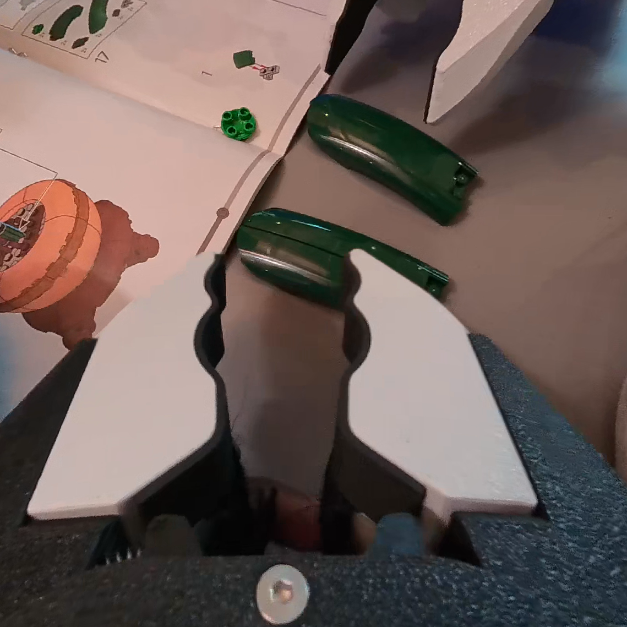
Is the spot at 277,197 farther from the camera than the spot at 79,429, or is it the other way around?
the spot at 277,197
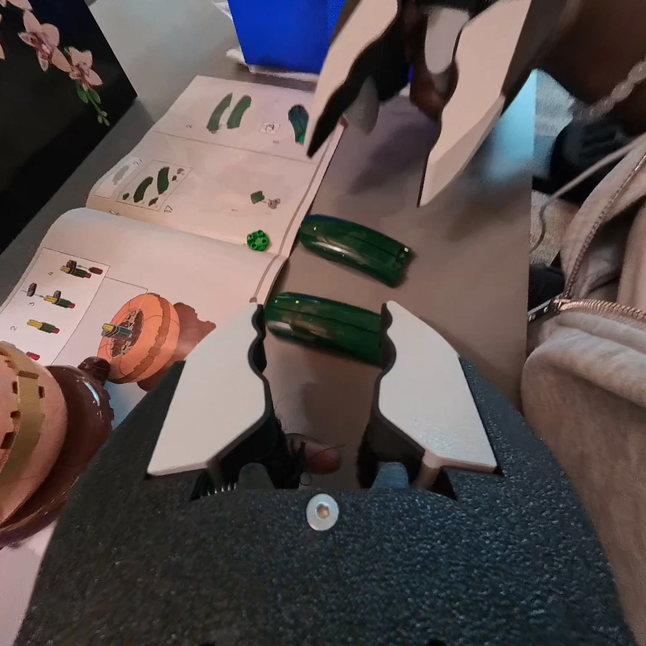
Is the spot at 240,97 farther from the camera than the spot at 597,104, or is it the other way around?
the spot at 240,97
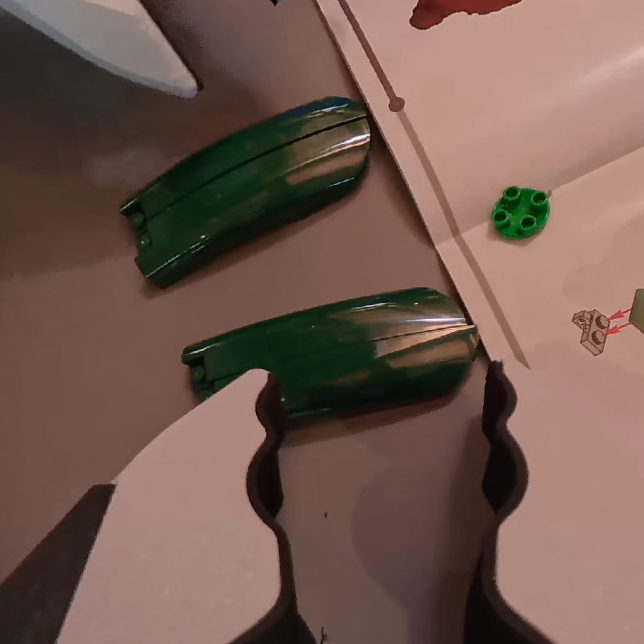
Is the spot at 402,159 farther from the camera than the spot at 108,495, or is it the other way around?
the spot at 402,159
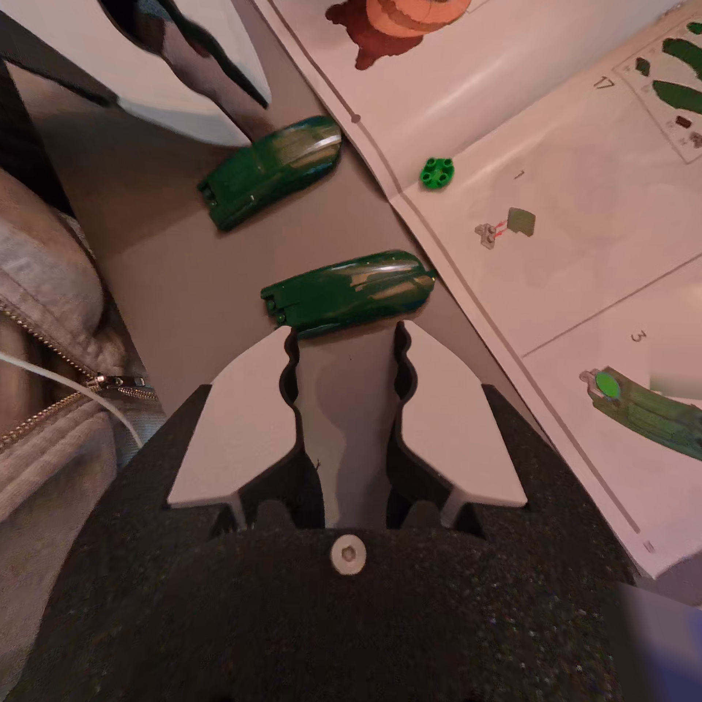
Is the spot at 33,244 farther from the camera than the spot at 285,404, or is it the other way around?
the spot at 33,244
